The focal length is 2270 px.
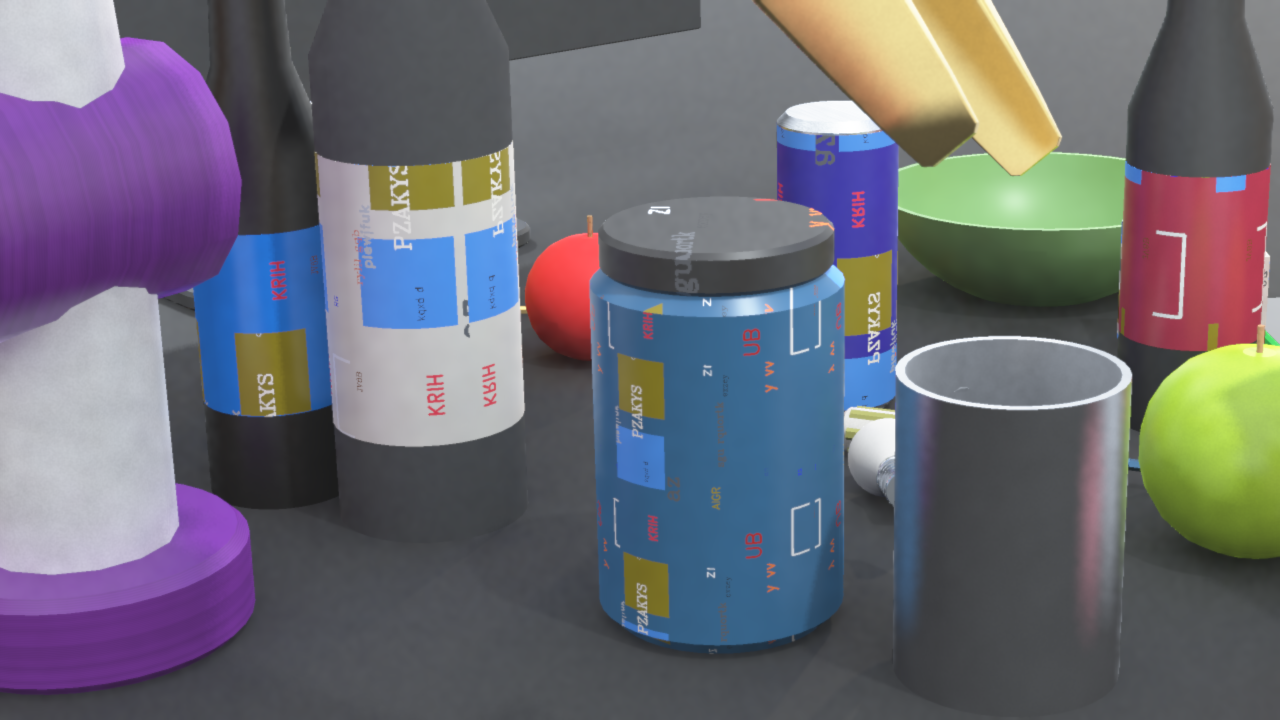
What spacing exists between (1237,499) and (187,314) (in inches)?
23.34

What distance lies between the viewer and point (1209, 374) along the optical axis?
82.8 cm

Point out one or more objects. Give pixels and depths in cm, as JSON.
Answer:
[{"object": "jar", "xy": [719, 422], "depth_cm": 74.9}]

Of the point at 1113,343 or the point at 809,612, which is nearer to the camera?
the point at 809,612

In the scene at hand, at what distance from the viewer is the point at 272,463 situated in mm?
914

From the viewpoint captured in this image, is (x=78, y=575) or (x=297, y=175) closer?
(x=78, y=575)

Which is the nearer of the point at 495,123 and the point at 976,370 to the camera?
the point at 976,370

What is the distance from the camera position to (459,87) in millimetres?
834

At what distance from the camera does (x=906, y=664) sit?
75.0cm

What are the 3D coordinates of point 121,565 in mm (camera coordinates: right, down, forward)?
(-178, 71, 779)

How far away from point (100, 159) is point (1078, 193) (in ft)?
2.186

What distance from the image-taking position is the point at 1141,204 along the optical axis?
3.131ft

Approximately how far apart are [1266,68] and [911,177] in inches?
24.77

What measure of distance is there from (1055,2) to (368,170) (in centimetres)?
135.1

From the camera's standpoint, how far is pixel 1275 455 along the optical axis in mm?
805

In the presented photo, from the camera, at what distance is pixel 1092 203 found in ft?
4.090

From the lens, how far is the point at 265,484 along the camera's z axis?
3.009ft

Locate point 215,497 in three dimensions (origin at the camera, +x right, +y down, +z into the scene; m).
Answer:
(-0.157, 0.051, 0.838)
